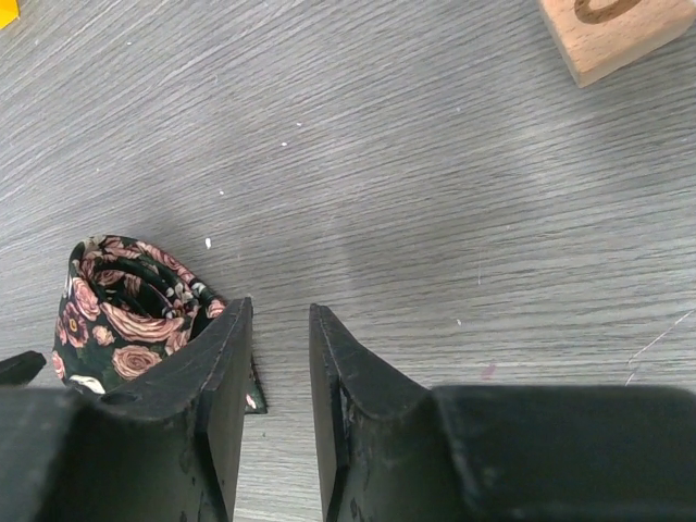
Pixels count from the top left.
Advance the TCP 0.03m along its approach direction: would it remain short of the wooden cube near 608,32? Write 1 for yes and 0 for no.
1
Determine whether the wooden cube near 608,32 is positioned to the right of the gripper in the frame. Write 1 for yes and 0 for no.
1
